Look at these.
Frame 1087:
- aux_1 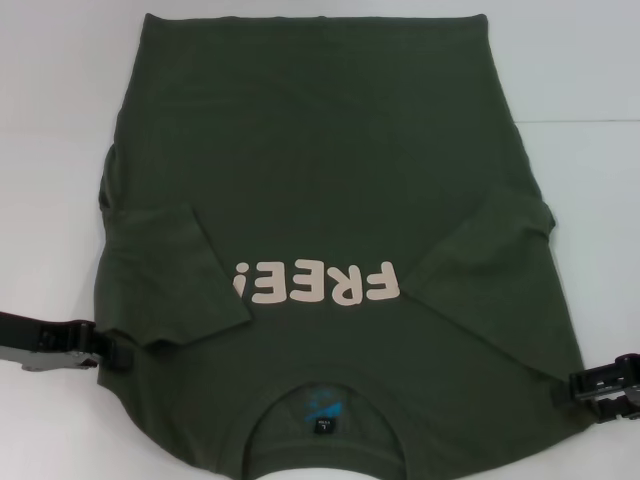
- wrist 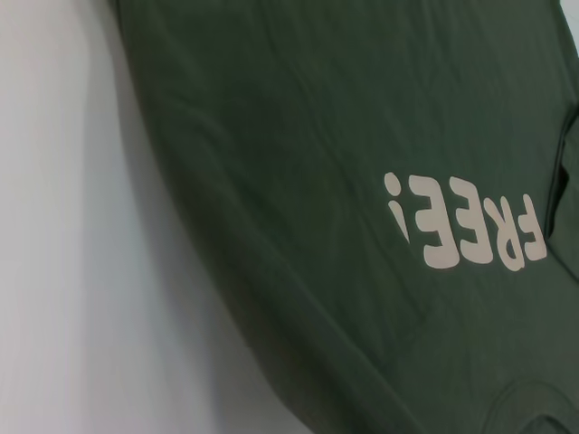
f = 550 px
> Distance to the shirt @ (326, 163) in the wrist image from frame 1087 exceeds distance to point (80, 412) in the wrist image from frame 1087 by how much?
That's about 3.9 in.
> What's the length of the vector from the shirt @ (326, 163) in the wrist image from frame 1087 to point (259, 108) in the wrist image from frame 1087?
About 1.7 in.
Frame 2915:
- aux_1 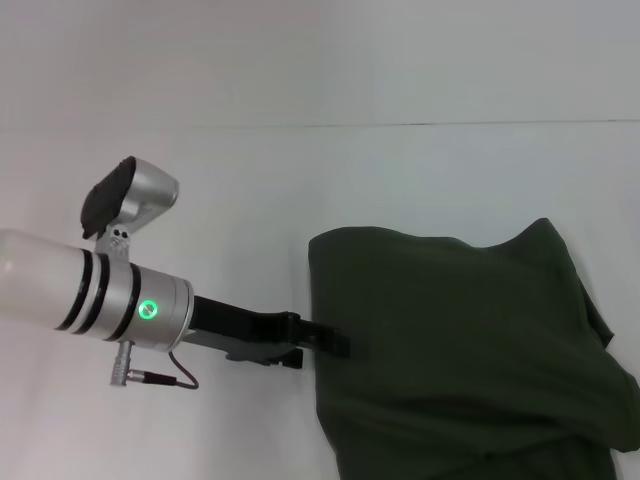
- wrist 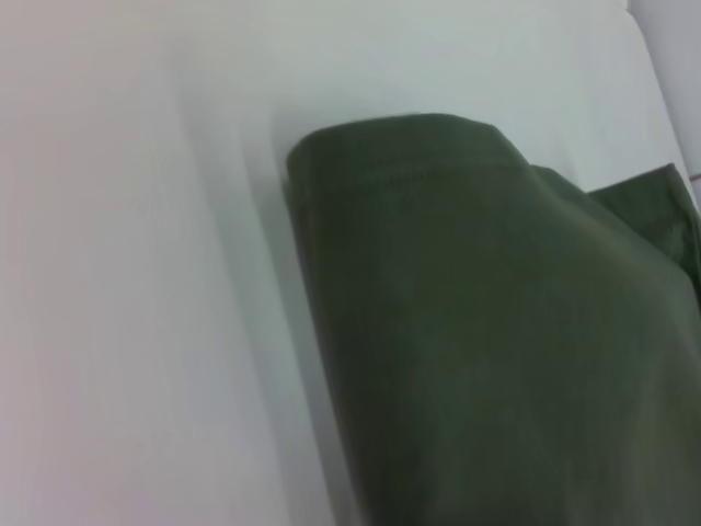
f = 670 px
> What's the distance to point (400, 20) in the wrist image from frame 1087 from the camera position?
Point (400, 20) in the wrist image from frame 1087 sits about 13.6 in away.
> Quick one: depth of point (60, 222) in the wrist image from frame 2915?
Looks like 6.4 in.
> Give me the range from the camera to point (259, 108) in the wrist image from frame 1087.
About 9.6 in from the camera.
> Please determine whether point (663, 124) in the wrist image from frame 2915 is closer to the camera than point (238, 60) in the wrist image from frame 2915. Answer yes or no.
no
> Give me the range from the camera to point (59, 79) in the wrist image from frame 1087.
I'd estimate 7.4 in.
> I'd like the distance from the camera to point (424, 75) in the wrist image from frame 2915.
About 12.4 in from the camera.
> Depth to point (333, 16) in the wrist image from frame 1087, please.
I'd estimate 11.8 in.
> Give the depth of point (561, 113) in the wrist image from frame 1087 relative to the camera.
Its depth is about 19.1 in.
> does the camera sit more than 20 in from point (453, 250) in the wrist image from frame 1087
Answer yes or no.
no
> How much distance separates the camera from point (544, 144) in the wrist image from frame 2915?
Approximately 15.9 in.
